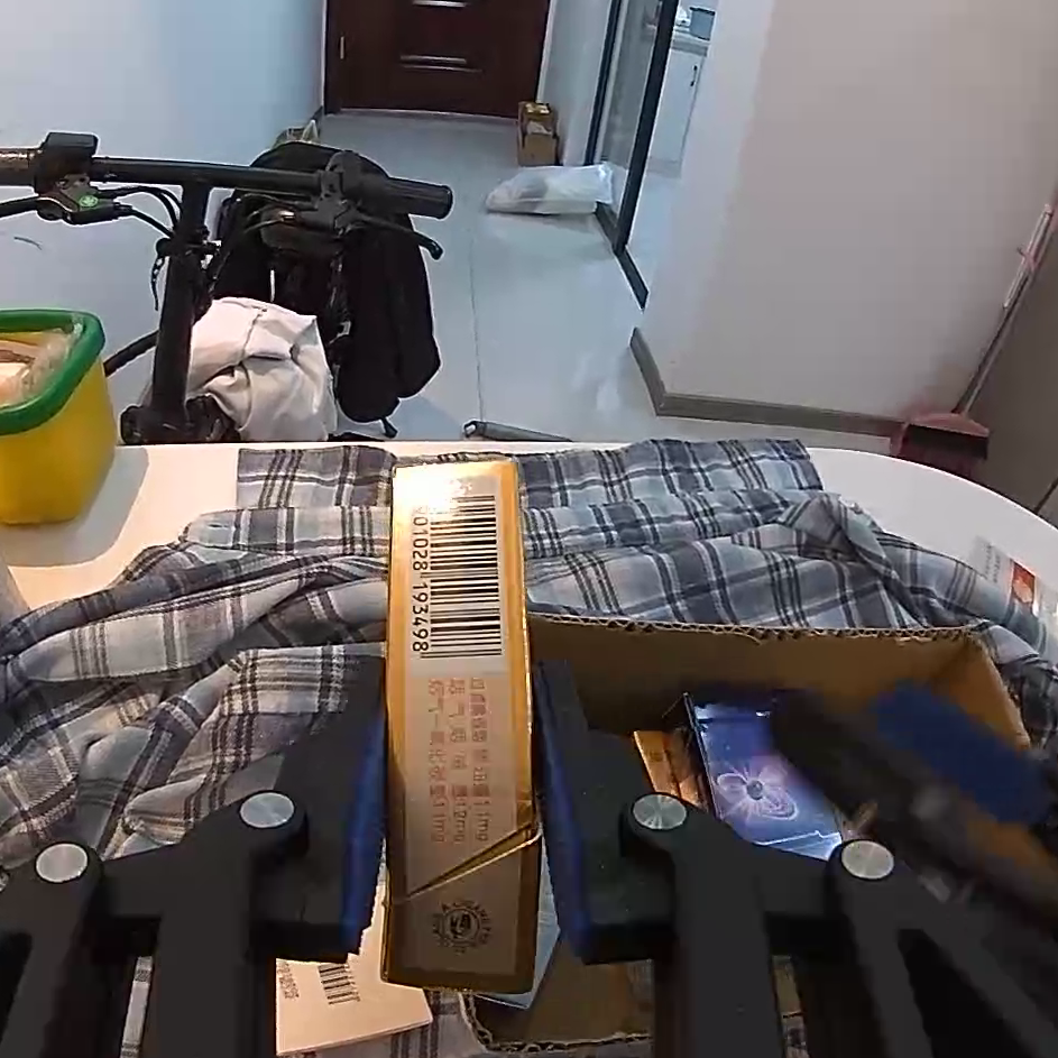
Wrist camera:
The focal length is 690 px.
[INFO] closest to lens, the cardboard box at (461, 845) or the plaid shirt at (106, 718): cardboard box
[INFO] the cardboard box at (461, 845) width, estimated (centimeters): 2
